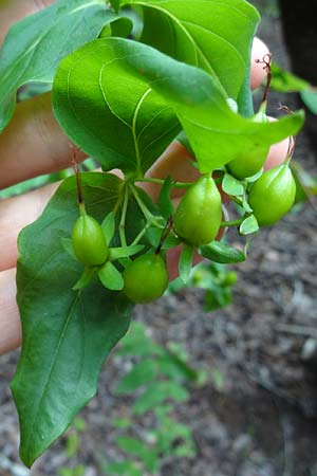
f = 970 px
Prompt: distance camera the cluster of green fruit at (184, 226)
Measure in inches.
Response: Approximately 7.2 inches.

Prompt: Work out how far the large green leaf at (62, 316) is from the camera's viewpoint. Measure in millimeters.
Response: Approximately 206 millimeters.

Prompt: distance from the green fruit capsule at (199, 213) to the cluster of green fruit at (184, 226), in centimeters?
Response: Approximately 0.5 centimeters.

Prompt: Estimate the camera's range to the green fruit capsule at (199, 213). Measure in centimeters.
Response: Approximately 18.1 centimeters.

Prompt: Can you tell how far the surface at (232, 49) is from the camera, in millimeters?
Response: Approximately 199 millimeters.

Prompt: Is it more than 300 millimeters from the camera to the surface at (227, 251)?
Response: No.

